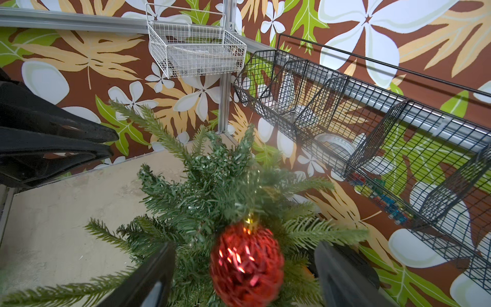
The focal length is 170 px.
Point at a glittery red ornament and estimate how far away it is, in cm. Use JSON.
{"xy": [248, 260], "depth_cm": 11.3}
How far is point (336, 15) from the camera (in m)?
0.37
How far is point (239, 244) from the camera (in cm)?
12.1
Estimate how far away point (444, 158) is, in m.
0.30
